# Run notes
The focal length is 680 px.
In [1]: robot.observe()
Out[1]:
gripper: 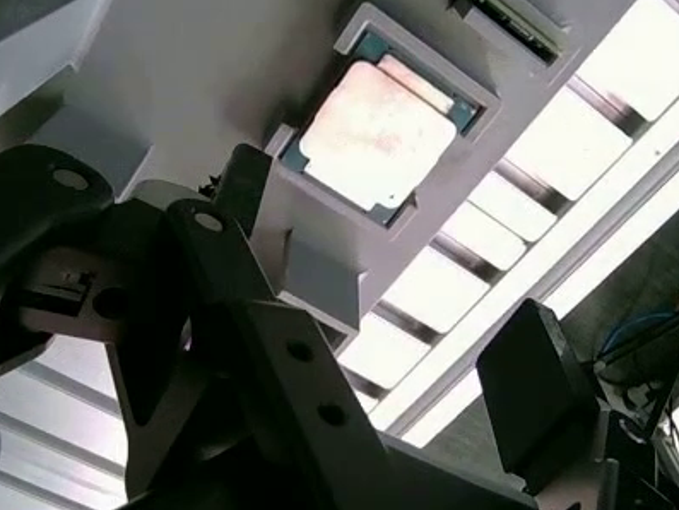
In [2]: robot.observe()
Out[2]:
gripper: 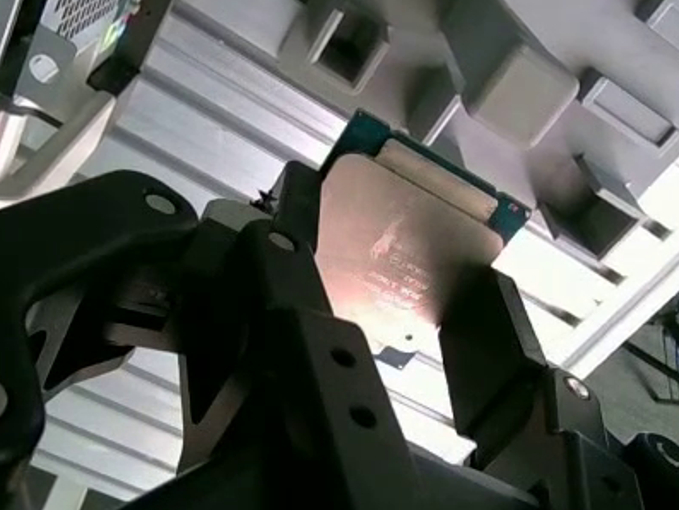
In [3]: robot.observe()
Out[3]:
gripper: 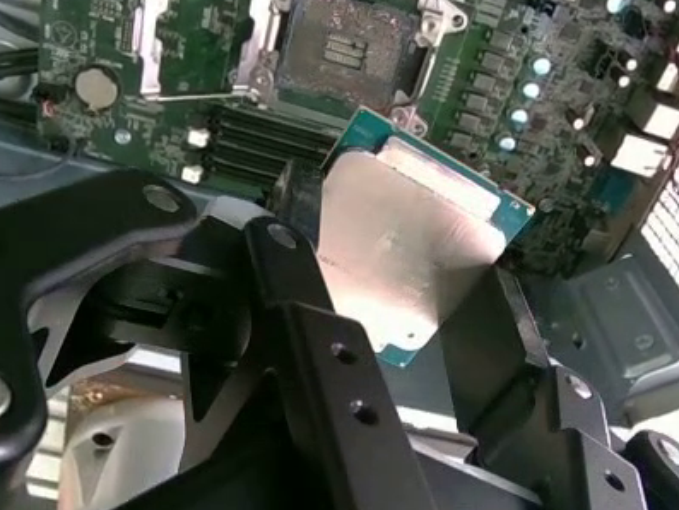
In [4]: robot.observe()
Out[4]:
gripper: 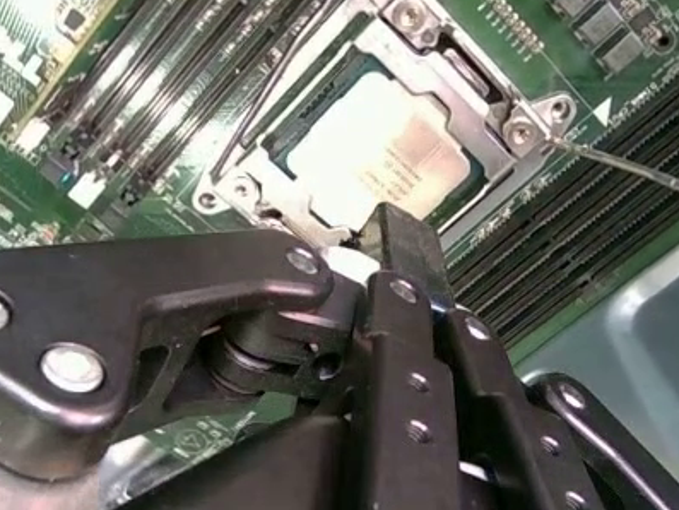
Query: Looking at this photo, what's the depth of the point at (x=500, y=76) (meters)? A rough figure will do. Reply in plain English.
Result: From the viewpoint of this photo, the point at (x=500, y=76) is 0.19 m away.
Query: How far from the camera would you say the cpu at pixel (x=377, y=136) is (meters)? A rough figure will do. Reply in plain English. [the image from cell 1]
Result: The camera's distance to the cpu at pixel (x=377, y=136) comes out to 0.23 m.
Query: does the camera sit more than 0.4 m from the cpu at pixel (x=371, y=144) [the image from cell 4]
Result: No
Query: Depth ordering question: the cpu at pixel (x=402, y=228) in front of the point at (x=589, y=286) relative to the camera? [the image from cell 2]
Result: Yes
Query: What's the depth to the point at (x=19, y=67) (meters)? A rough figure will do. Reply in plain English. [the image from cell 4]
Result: By my estimate, the point at (x=19, y=67) is 0.20 m from the camera.
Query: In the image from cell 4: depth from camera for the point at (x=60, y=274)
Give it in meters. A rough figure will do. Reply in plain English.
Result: The point at (x=60, y=274) is at a depth of 0.08 m.
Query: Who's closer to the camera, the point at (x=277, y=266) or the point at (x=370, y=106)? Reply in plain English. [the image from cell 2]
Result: Of the point at (x=277, y=266) and the point at (x=370, y=106), nearest the camera position is the point at (x=277, y=266).
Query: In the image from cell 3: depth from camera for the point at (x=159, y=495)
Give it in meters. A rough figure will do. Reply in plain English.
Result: The depth of the point at (x=159, y=495) is 0.07 m.
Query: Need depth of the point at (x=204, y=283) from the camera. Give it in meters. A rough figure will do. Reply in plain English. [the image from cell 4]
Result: The camera depth at the point at (x=204, y=283) is 0.09 m.
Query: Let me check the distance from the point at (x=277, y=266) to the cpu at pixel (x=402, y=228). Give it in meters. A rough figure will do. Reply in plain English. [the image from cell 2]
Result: As the crow flies, the point at (x=277, y=266) to the cpu at pixel (x=402, y=228) is 0.05 m.
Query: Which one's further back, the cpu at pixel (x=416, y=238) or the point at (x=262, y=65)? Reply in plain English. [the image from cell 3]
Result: Of the cpu at pixel (x=416, y=238) and the point at (x=262, y=65), the one farther from the camera is the point at (x=262, y=65).
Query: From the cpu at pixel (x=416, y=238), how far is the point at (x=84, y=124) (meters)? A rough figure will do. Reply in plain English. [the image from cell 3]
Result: The vector from the cpu at pixel (x=416, y=238) to the point at (x=84, y=124) has a length of 0.26 m.
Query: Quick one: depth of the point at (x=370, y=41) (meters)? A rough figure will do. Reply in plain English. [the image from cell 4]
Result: Along the camera's viewing axis, the point at (x=370, y=41) is 0.18 m out.
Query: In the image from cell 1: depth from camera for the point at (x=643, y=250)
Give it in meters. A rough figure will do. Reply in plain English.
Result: The depth of the point at (x=643, y=250) is 1.25 m.
